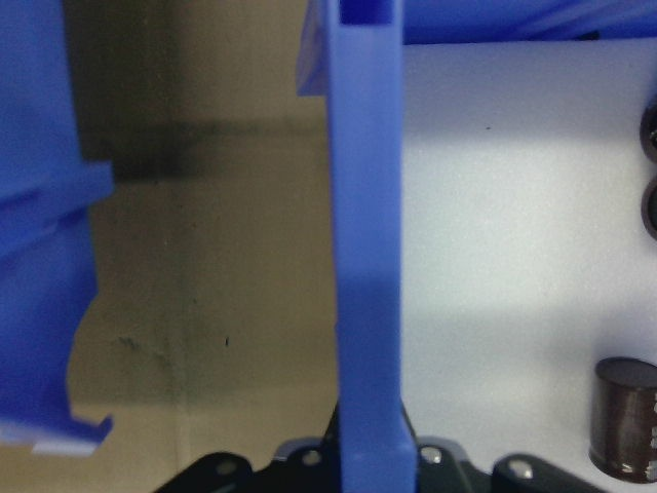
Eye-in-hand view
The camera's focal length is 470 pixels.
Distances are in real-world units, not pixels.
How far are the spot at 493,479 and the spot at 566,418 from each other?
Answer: Around 27.2cm.
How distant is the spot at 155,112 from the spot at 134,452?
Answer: Around 22.5cm.
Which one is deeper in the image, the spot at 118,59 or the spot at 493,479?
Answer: The spot at 118,59.
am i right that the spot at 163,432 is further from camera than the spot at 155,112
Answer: Yes.
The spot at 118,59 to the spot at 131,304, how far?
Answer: Around 14.5cm.
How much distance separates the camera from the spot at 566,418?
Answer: Around 33.5cm.
